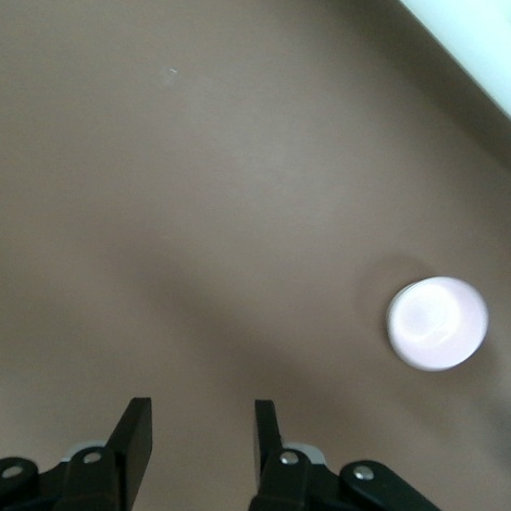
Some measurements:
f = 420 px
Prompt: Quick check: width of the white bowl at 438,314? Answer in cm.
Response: Roughly 13.3 cm.

